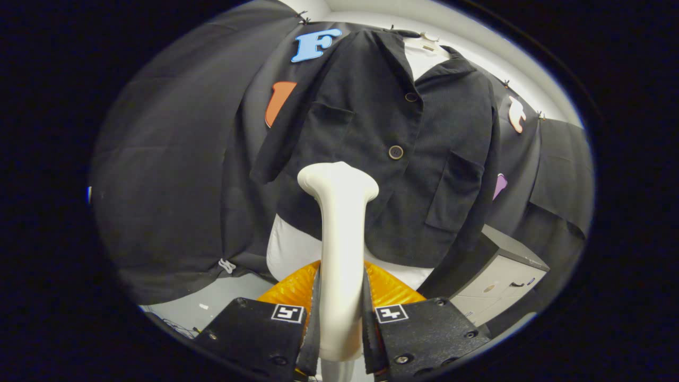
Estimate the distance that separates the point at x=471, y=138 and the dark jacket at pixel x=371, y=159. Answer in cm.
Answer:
21.0 cm
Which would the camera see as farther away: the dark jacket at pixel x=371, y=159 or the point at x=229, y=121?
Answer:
The point at x=229, y=121
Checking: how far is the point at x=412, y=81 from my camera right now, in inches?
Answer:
8.8 in
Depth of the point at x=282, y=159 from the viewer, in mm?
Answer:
321 mm
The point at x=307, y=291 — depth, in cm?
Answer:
9.0 cm
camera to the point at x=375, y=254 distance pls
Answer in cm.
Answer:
27.9 cm
